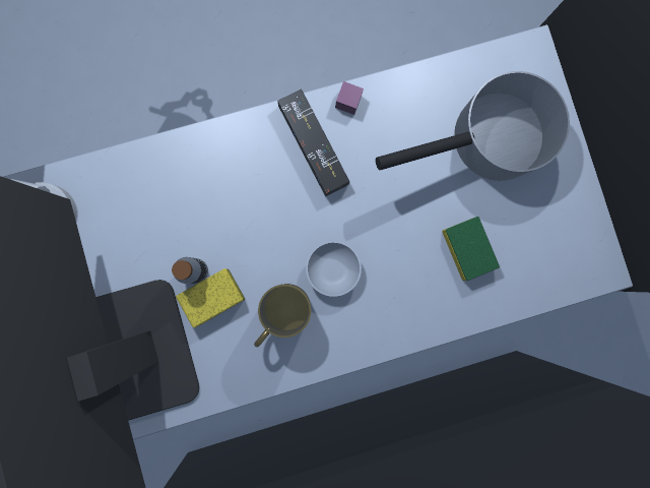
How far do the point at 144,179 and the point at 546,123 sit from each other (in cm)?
72.6

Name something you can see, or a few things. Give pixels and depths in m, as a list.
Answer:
- sponge (470, 249): 0.936 m
- pot (502, 129): 0.980 m
- monitor (51, 366): 0.621 m
- bottle (190, 270): 0.840 m

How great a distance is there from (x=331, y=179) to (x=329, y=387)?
0.963m

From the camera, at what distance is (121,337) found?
0.928 metres

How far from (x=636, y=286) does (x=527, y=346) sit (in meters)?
0.822

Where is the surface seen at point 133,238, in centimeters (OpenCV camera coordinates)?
(-33.9, -1.0, 95.0)

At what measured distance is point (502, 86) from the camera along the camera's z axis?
3.130 ft

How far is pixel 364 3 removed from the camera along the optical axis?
1.795 m

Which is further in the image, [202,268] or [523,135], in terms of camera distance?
[523,135]

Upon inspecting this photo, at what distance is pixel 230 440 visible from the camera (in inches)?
65.83

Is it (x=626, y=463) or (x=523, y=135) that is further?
(x=523, y=135)

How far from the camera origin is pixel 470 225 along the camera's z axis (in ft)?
3.082

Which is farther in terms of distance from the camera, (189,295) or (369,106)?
(369,106)

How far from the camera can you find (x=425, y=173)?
3.197 feet

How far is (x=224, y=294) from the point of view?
91.2cm

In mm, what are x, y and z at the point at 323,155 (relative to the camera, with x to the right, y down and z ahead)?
(-3, -155, 936)

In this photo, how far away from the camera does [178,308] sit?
0.939 metres

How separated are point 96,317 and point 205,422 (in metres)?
1.011
